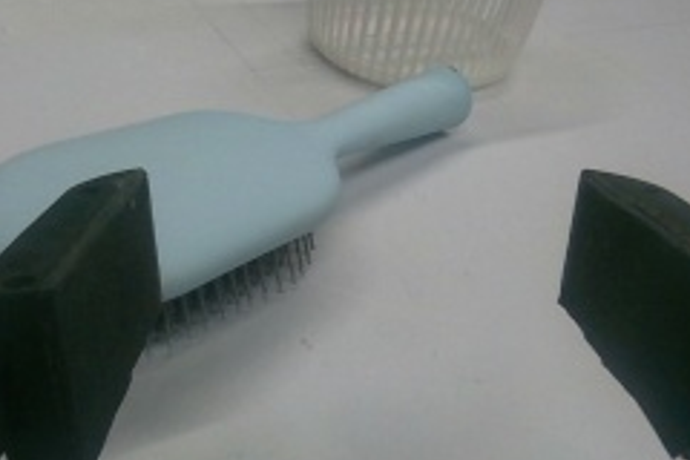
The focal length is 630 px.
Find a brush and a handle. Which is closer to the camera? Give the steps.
Brush: at (240, 168), depth ≈ 19.7 cm
Handle: at (421, 104), depth ≈ 27.5 cm
Depths: 19.7 < 27.5
Closer to the camera: brush
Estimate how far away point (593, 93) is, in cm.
37.5
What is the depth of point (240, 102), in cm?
30.2
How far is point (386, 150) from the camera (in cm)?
29.0
